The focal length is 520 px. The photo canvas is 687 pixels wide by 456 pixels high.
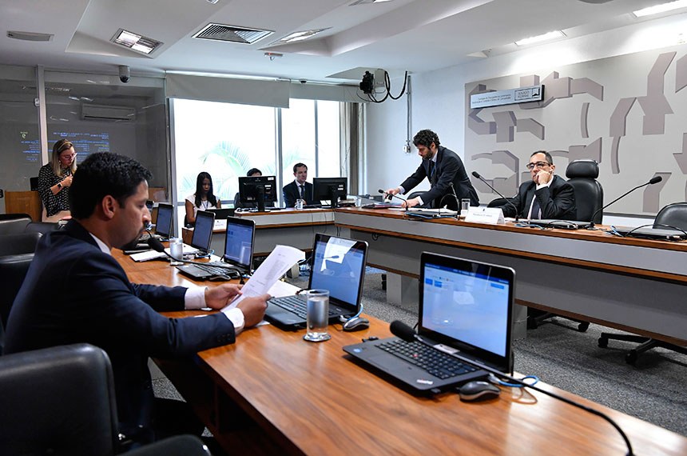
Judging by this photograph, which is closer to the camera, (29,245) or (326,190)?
(29,245)

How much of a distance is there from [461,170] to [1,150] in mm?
5713

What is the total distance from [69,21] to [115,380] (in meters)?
4.21

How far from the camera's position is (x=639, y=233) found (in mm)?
2902

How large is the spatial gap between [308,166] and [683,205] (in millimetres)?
6155

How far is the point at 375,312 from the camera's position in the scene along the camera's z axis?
15.3ft

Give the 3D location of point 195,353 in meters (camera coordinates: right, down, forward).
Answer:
(-0.45, 0.38, 1.58)

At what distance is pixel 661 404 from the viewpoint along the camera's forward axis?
2.83 meters

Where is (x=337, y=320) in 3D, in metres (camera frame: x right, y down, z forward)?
(-0.02, 0.33, 1.88)

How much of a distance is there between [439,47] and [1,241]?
487cm

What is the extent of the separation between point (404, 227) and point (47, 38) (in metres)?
4.02

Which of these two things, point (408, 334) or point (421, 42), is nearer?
point (408, 334)

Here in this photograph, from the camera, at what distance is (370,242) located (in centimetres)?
523

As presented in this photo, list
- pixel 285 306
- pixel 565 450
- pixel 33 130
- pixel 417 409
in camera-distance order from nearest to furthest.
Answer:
pixel 565 450 < pixel 417 409 < pixel 285 306 < pixel 33 130

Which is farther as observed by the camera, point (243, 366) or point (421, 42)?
point (421, 42)

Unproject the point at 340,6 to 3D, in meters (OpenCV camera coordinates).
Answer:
(-0.03, -2.05, 4.84)

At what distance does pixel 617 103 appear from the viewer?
518 centimetres

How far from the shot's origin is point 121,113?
7.32 meters

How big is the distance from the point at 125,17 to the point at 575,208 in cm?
433

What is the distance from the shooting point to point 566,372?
10.7 ft

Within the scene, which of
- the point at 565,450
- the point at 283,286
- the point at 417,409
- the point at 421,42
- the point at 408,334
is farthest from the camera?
the point at 421,42

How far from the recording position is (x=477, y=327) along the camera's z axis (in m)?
1.41

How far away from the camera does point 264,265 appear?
2025 mm
